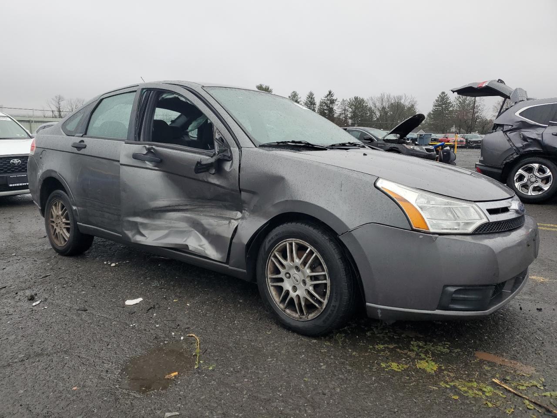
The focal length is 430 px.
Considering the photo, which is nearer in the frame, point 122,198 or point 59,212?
point 122,198

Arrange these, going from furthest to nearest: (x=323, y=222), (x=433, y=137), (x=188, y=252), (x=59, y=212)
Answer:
(x=433, y=137)
(x=59, y=212)
(x=188, y=252)
(x=323, y=222)

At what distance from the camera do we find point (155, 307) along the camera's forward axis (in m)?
3.19

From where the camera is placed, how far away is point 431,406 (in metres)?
2.04

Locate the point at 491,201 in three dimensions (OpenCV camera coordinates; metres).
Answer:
(1.23, -0.04, 2.51)

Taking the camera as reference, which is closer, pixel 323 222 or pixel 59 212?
pixel 323 222

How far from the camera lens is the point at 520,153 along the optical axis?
7.57 m

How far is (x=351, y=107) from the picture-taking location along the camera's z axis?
7306 centimetres

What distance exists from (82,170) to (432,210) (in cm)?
314

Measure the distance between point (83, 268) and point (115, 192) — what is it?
37.2 inches

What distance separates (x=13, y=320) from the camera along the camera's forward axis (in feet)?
9.88

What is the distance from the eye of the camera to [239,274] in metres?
2.95

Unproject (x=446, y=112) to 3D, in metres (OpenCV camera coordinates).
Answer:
(28.48, -16.25, 73.56)

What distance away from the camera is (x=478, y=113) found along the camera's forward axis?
6781cm

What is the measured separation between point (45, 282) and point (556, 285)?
4296 millimetres

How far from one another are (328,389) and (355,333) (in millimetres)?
630

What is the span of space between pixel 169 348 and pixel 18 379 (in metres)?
0.78

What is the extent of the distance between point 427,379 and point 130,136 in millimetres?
2870

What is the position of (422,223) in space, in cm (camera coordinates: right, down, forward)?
(75, 8, 228)

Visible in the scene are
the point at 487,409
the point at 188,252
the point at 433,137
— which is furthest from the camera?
the point at 433,137

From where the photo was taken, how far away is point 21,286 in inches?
144

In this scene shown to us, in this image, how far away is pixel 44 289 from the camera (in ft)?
11.7

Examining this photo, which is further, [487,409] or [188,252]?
[188,252]
